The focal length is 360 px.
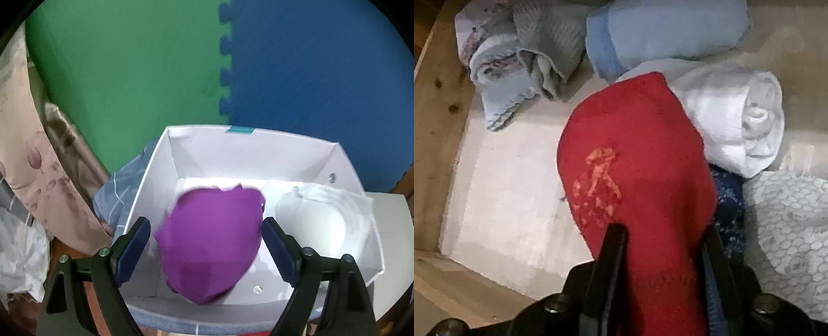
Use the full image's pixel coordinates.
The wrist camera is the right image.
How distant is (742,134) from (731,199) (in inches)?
1.30

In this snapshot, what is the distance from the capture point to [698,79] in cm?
17.6

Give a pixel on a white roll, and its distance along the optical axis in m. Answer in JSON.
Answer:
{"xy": [744, 108], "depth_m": 0.160}

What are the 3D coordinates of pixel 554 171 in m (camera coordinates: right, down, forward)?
(-0.049, 0.003, 0.264)

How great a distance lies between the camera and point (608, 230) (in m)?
0.11

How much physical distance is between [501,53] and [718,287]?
0.871 feet

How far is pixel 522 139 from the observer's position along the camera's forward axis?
0.29 meters

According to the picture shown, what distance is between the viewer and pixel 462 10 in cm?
28.0

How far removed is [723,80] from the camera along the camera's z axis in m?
0.17

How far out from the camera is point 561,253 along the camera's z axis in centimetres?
24.7

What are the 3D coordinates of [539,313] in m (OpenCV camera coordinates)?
(-0.020, 0.034, 0.078)

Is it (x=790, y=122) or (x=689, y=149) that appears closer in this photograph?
(x=689, y=149)

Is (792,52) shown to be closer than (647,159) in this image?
No

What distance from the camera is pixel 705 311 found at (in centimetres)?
9.6

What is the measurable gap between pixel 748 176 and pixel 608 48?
118mm

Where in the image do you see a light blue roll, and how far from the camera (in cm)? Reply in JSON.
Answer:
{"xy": [667, 20], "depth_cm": 20.4}

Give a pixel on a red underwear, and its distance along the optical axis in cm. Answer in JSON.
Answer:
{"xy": [632, 167], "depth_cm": 11.6}

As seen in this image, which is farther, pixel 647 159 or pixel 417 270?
pixel 417 270

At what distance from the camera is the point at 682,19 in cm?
20.1

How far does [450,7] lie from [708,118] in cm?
26.5

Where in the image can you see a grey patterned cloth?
(514, 37)
